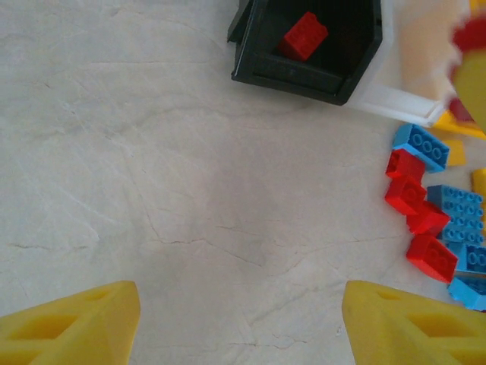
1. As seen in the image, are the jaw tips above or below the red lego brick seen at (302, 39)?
In the image, the jaw tips are below the red lego brick seen at (302, 39).
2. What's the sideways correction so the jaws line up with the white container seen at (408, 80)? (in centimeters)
Looks like 21.4 centimeters to the right.
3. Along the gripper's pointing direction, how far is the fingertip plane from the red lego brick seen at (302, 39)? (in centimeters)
26.6 centimeters from the fingertips.
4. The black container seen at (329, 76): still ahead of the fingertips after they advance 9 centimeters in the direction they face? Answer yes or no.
yes
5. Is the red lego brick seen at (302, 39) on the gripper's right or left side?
My answer: right.
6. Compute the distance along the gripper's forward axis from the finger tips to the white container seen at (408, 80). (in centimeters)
Looks like 32.3 centimeters.
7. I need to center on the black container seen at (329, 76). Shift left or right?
Right, I think.
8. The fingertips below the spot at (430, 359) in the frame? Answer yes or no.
No.
